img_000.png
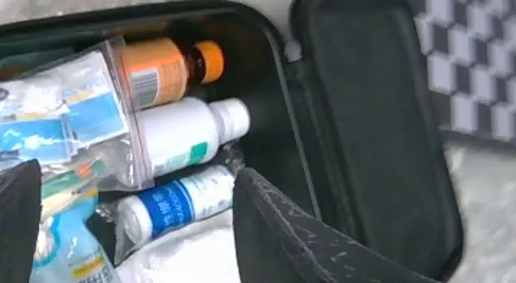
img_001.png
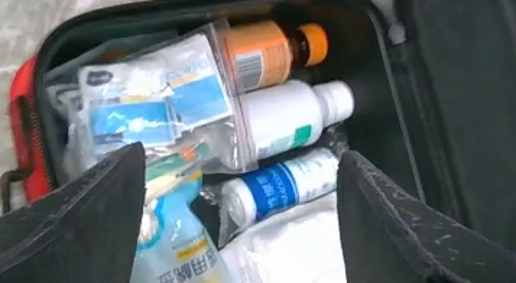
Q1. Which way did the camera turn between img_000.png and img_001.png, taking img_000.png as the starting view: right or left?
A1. left

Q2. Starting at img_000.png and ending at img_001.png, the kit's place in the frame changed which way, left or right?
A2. right

